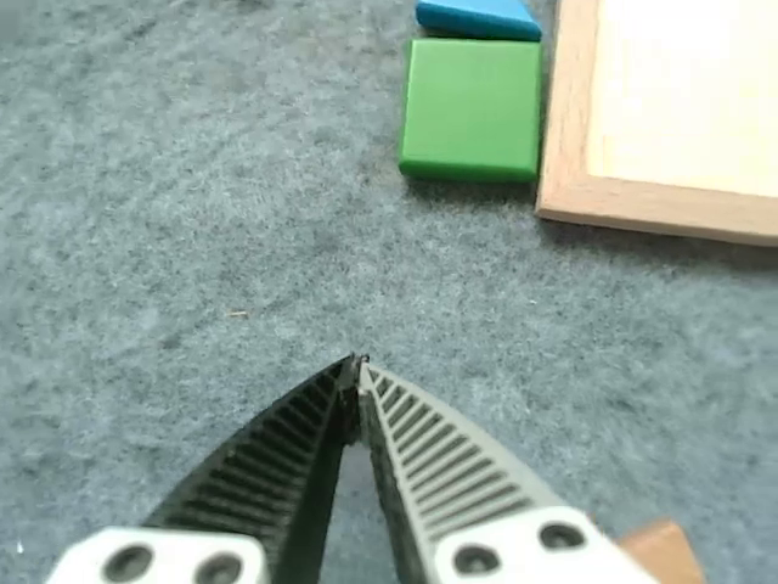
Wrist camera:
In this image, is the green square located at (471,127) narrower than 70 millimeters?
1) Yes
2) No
1
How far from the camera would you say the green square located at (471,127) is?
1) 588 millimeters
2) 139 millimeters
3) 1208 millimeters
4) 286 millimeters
2
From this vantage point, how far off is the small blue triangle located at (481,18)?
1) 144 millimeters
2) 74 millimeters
1
